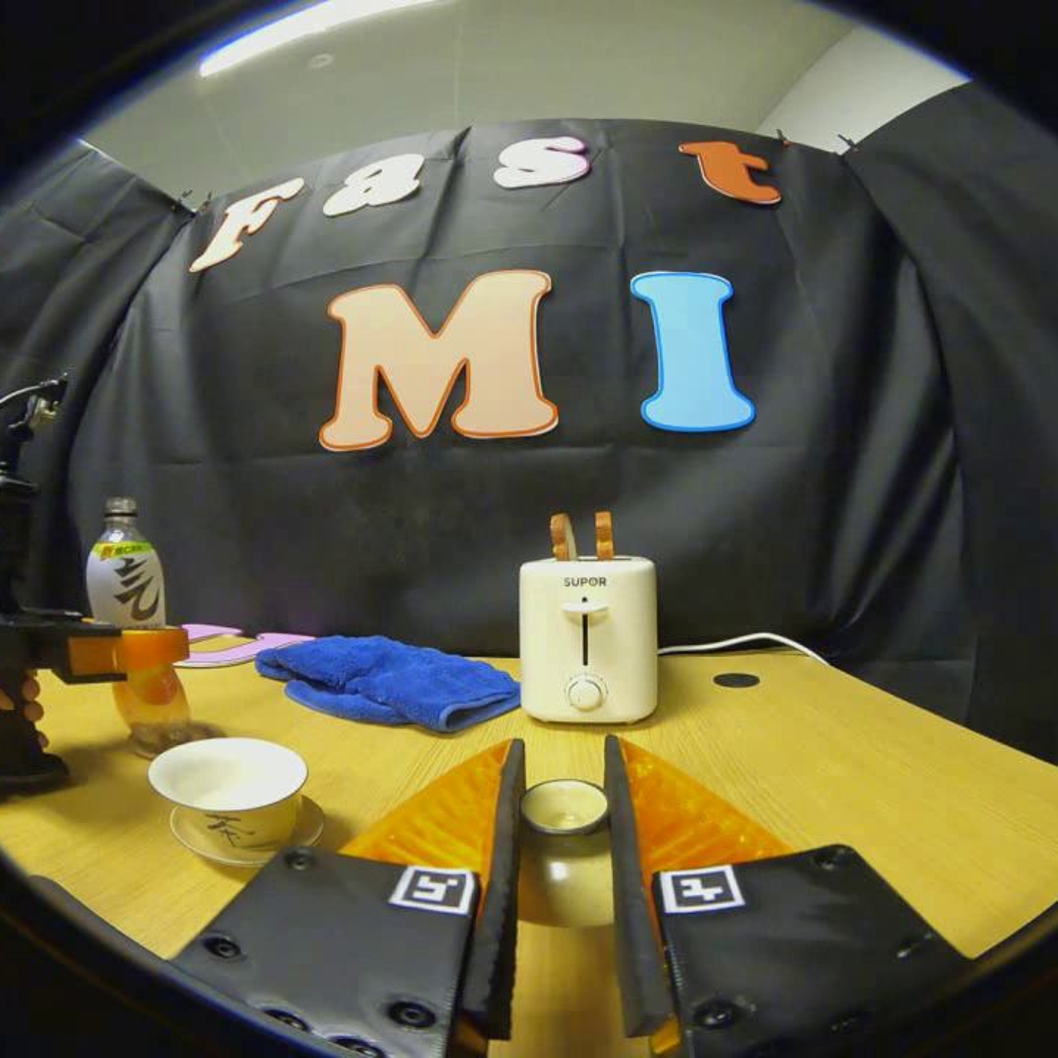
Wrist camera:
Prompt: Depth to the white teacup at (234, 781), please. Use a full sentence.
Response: The camera is separated from the white teacup at (234, 781) by 17.2 centimeters.

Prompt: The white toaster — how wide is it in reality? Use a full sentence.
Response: The physical width of the white toaster comes out to 12.3 centimeters.

